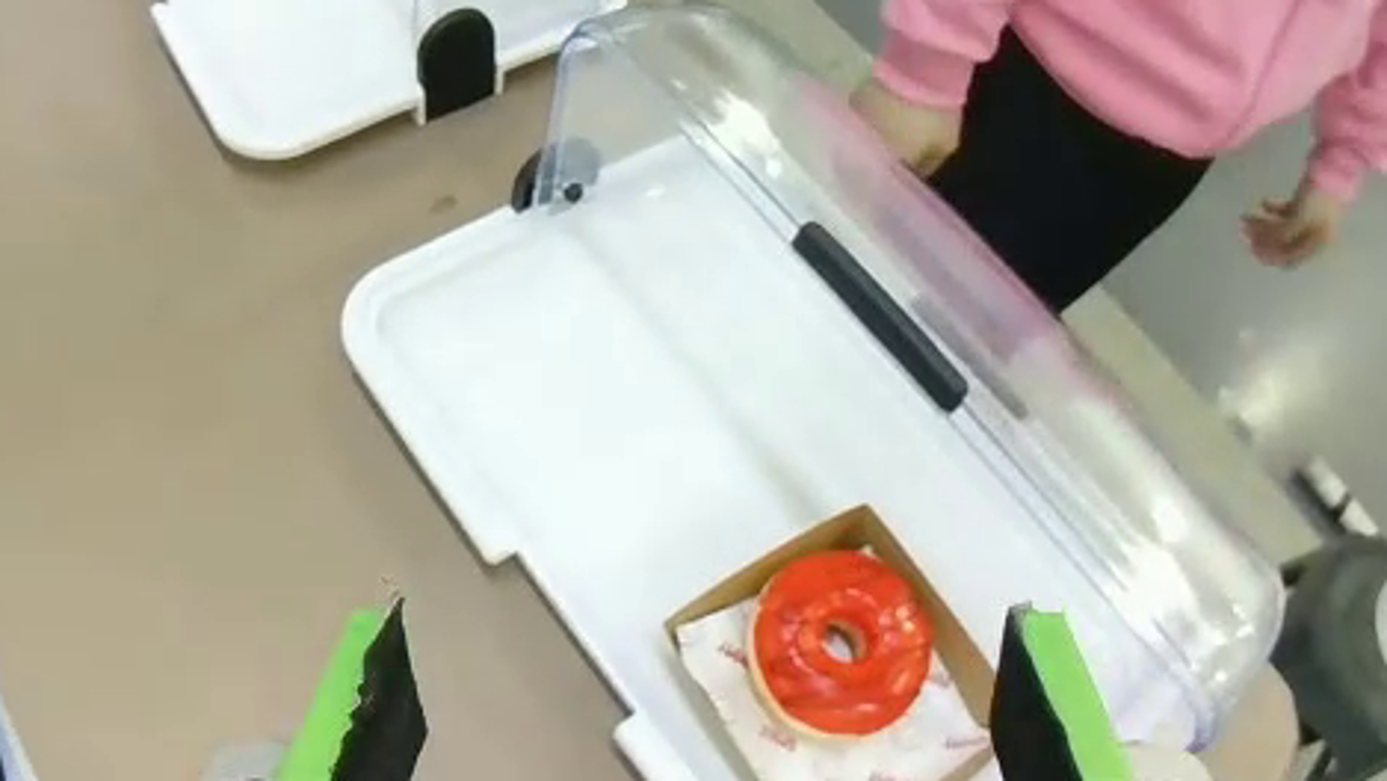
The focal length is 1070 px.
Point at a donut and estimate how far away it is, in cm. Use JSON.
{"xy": [832, 602], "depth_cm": 50.6}
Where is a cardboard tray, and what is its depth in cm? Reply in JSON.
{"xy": [856, 528], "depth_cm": 54.1}
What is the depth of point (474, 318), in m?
0.594
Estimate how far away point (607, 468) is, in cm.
56.0
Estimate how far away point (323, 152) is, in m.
0.650
